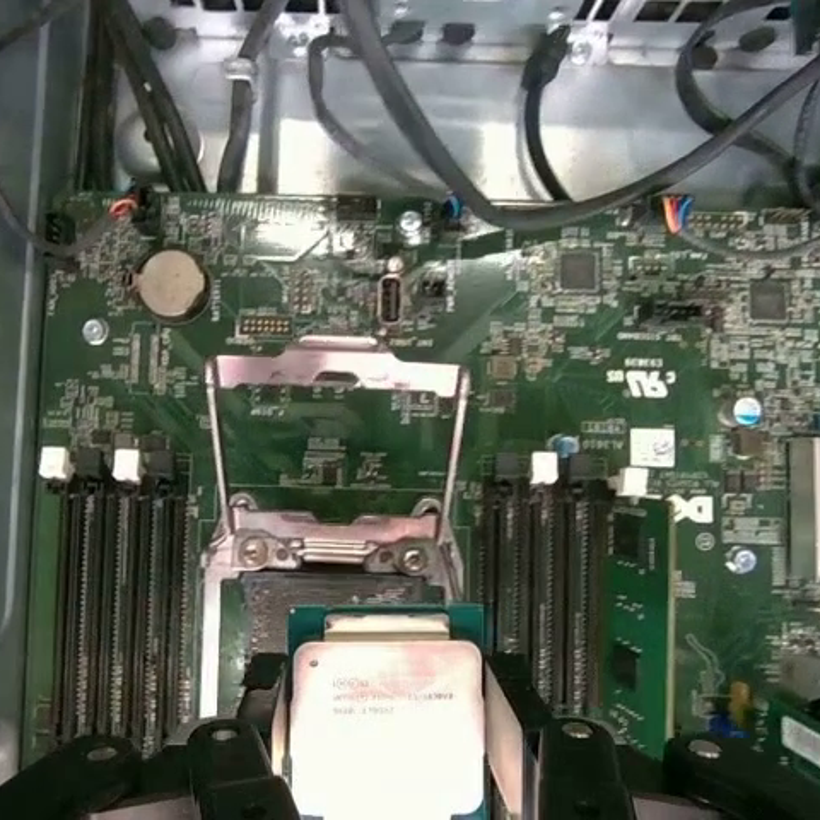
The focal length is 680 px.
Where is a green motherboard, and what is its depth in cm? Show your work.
Position in the image: (648, 359)
Edges: (43, 477), (791, 477)
Size in the image = 791 - 43 = 748 px
Physical size ≈ 21.8 cm
Distance = focal length * physical size / size in the image = 680 * 21.8 / 748 = 19.8 cm
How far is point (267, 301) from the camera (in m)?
0.206
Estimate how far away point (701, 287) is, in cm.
20.4
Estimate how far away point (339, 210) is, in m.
0.206
